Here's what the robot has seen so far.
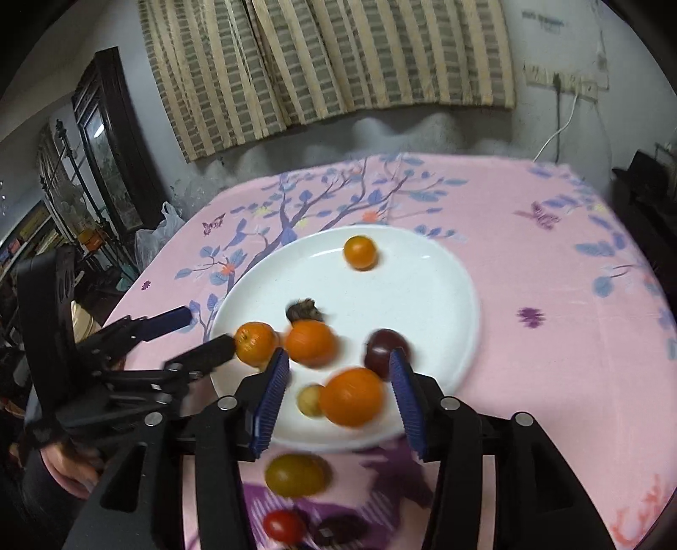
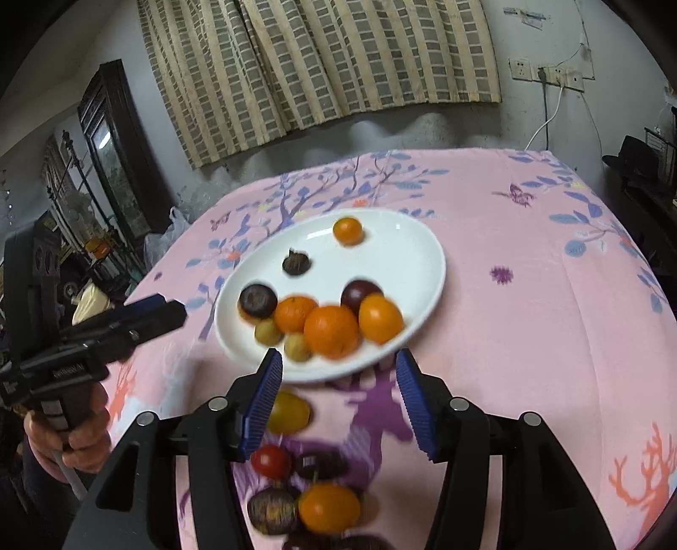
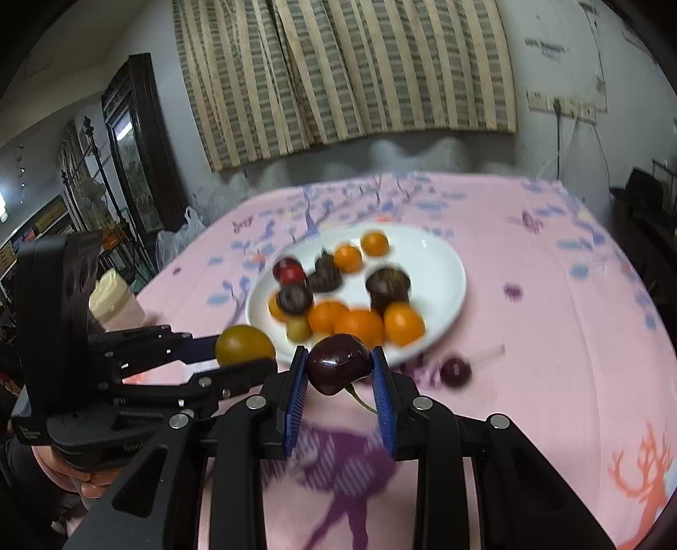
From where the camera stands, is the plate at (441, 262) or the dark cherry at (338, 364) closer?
dark cherry

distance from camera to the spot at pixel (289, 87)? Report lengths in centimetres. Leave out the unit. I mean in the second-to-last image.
68.4

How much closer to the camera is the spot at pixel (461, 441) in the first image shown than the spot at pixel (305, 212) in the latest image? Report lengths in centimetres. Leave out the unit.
48.7

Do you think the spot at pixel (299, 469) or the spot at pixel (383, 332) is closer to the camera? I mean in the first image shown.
spot at pixel (299, 469)

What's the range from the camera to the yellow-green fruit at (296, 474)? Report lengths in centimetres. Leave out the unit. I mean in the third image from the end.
13.8

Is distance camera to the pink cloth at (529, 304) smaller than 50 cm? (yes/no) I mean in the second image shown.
yes

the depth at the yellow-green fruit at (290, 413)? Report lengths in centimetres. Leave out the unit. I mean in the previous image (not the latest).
17.4

